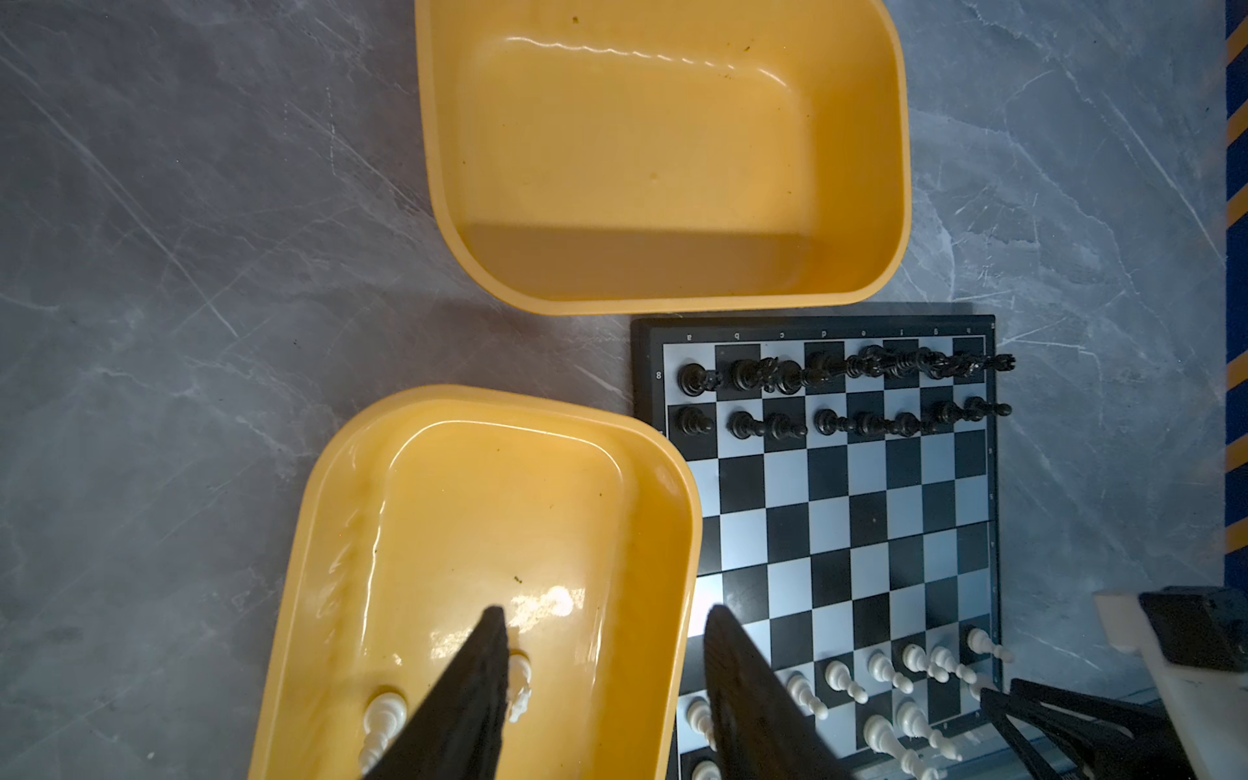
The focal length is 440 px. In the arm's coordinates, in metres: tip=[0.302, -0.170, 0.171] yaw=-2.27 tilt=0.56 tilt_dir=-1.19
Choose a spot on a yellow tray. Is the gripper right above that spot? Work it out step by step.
Yellow tray: at (478, 496)
Going straight down, the gripper lands at: (524, 487)
Error right in the image ≈ -0.024 m
Error up in the image ≈ -0.003 m
Image right, in the arm's axes = (cos(yaw), sin(yaw)) = (cos(-2.27), sin(-2.27)) = (-0.644, -0.765)
Image up, in the arm's axes = (-sin(yaw), cos(yaw)) = (0.765, -0.644)
Move = error right × image right + error up × image up = -0.024 × (-0.644, -0.765) + (-0.003) × (0.765, -0.644) = (0.013, 0.020) m
Target = tip + move = (0.302, -0.170) + (0.013, 0.020) = (0.315, -0.150) m
Length of the move = √(0.013² + 0.020²) = 0.024 m
Lined up (within 0.02 m)? 0.024 ≥ 0.02, so no
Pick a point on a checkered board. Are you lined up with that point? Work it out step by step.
Checkered board: at (847, 559)
Going straight down, the gripper lands at: (524, 487)
Error right in the image ≈ 0.209 m
Error up in the image ≈ -0.054 m
Image right, in the arm's axes = (cos(yaw), sin(yaw)) = (cos(-2.27), sin(-2.27)) = (-0.644, -0.765)
Image up, in the arm's axes = (-sin(yaw), cos(yaw)) = (0.765, -0.644)
Move = error right × image right + error up × image up = 0.209 × (-0.644, -0.765) + (-0.054) × (0.765, -0.644) = (-0.176, -0.125) m
Target = tip + move = (0.302, -0.170) + (-0.176, -0.125) = (0.126, -0.295) m
Length of the move = √((-0.176)² + (-0.125)²) = 0.216 m
Lined up (within 0.02 m)? 0.216 ≥ 0.02, so no
